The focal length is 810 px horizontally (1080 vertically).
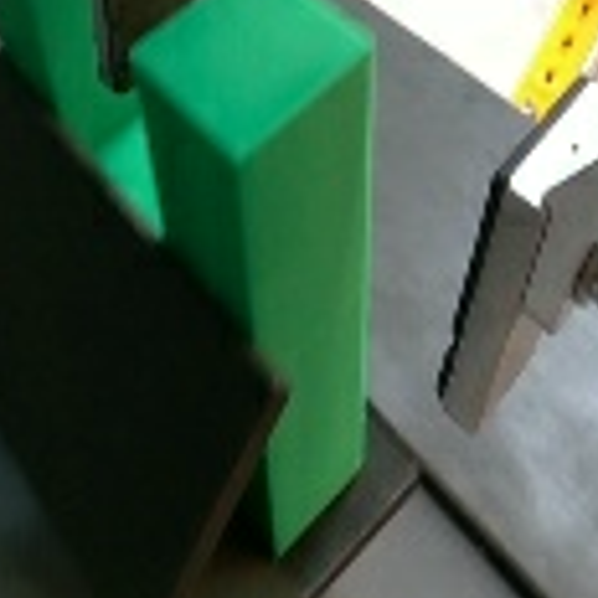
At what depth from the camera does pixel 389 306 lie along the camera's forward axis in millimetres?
421

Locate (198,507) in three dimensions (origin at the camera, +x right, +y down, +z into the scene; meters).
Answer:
(-0.018, 0.029, 0.145)

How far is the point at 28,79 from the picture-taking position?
0.188 m

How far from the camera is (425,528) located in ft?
1.078

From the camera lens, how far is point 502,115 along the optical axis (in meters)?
0.501

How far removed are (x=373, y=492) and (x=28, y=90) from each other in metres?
0.112

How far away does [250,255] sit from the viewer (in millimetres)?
136

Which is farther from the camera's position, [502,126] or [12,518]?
[502,126]

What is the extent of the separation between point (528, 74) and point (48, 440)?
468mm

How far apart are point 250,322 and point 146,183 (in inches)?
2.21

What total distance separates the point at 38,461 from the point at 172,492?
37 millimetres

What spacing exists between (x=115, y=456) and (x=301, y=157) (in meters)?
0.058

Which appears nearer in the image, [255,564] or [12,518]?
[12,518]

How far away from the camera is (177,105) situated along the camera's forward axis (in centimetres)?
13.3

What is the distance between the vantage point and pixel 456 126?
498 mm

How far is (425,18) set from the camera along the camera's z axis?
622mm

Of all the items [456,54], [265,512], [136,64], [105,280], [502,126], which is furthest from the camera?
[456,54]

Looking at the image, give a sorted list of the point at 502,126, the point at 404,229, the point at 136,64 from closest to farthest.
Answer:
the point at 136,64 → the point at 404,229 → the point at 502,126

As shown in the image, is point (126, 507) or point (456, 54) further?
point (456, 54)

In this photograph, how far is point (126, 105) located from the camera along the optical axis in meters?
0.196

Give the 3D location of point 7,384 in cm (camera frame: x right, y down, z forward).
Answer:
(-6.5, 1.4, 17.5)

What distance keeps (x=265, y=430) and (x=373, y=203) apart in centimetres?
32.8

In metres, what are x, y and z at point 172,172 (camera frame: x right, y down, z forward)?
(-0.023, -0.017, 0.145)
